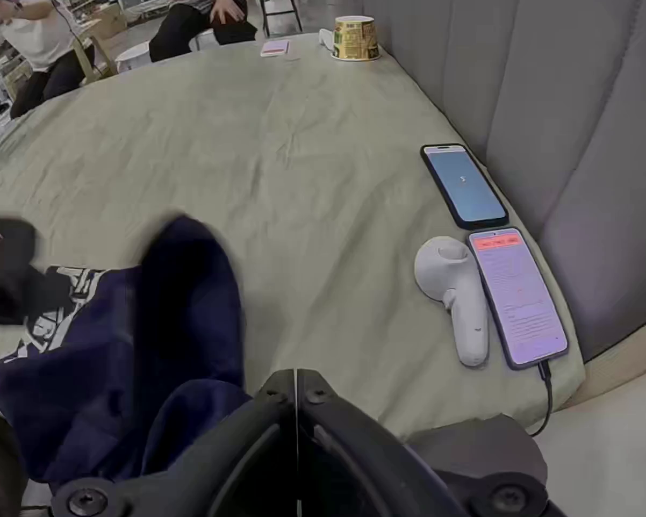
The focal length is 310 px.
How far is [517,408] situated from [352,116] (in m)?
0.494

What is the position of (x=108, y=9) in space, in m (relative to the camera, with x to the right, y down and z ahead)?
(-4.700, -5.549, 4.081)

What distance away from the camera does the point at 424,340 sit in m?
0.275

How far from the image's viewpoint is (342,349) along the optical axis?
27.4cm

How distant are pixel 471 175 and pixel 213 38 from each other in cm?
141.1

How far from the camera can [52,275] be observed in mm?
308

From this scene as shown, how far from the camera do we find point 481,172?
39.6 cm

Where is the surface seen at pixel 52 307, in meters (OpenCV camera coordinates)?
(-0.335, 0.068, 0.280)

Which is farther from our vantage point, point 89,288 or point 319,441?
point 89,288

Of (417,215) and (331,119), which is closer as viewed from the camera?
(417,215)

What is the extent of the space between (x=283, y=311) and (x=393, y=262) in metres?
0.128

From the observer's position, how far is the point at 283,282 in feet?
1.037

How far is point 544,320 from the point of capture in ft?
0.852

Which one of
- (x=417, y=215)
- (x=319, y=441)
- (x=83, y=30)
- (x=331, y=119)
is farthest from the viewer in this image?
(x=83, y=30)

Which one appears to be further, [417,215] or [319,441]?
[417,215]

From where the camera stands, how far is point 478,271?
28.1 centimetres

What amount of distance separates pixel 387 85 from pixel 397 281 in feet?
1.585

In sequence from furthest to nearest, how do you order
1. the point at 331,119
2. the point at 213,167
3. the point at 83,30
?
1. the point at 83,30
2. the point at 331,119
3. the point at 213,167

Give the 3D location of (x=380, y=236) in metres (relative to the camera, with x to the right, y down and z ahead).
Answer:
(0.067, -0.025, 0.347)

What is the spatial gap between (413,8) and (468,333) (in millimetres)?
624

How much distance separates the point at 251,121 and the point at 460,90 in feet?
1.212

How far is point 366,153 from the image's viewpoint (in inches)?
17.22

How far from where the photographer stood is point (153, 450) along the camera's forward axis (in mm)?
180
